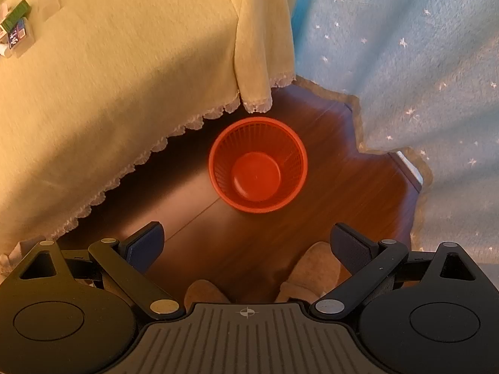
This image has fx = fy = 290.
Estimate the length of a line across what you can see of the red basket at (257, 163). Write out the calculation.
Actual span ≈ 26.4 cm
Opposite edges: (208, 165), (307, 165)
Apparent span = 307 - 208 = 99 px
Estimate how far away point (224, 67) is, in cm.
58.0
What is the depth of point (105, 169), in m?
0.571
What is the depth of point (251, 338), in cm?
5.2
